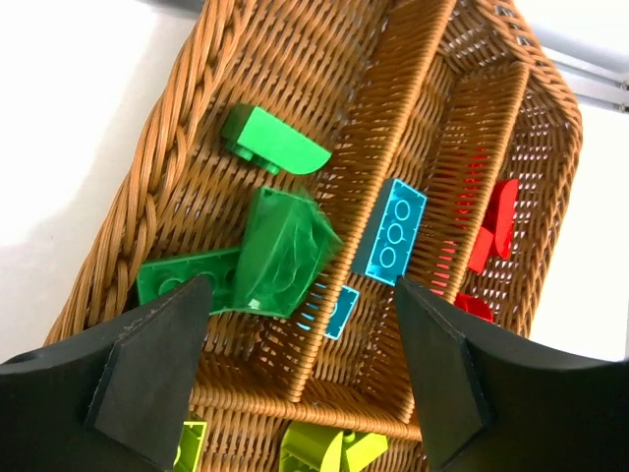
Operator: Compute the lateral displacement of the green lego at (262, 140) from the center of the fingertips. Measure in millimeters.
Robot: left by 18 mm
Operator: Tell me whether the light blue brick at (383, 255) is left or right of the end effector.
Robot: right
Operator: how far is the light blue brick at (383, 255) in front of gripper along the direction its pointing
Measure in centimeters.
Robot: 6.4 cm
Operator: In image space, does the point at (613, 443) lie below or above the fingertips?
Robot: below
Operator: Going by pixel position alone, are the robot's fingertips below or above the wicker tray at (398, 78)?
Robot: below
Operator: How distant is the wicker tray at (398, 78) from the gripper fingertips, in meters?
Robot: 0.131 m
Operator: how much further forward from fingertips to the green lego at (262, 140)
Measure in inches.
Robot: 2.6 in
